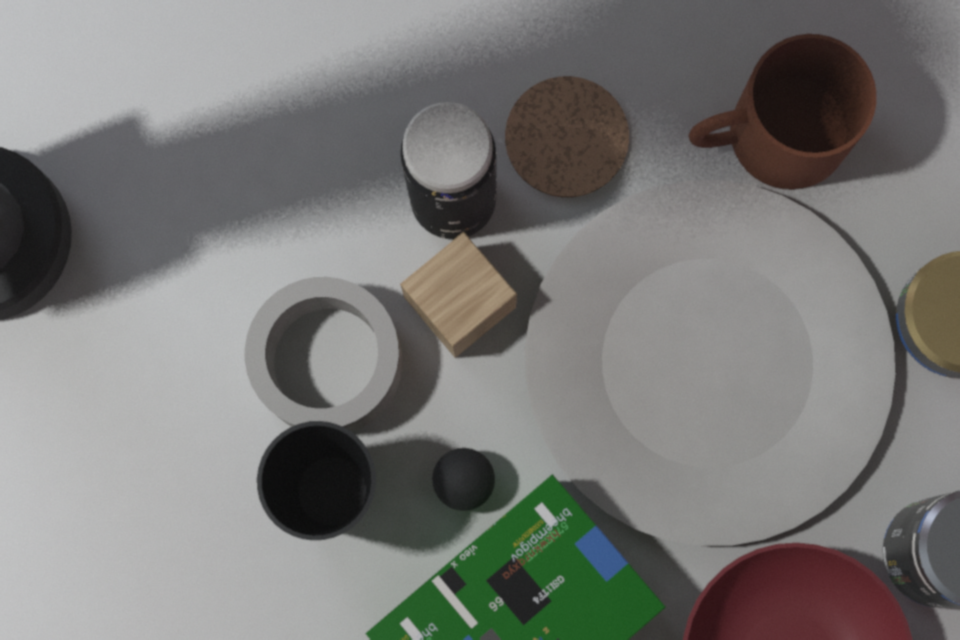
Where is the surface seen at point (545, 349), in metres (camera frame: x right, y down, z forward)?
(0.045, 0.020, 1.178)

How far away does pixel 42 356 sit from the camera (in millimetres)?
1195

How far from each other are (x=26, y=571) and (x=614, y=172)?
493 millimetres

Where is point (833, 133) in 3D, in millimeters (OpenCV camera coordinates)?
(251, -132, 1211)

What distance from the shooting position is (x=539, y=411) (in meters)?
1.169

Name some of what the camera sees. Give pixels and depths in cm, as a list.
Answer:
- coaster (567, 136): 121.3 cm
- plate (709, 362): 118.5 cm

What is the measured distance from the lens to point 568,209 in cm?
120.8

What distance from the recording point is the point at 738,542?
1.153 metres

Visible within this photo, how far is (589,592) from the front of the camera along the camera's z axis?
1101 mm

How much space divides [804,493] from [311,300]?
1.181 ft

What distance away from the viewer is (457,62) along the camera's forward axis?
1227 mm

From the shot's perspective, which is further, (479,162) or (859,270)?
(859,270)

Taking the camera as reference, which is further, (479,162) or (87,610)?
(87,610)

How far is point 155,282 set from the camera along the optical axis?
1203mm

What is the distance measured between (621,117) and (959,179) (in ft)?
0.798

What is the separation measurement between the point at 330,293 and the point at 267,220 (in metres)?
0.093

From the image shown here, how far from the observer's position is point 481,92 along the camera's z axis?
1.223 meters
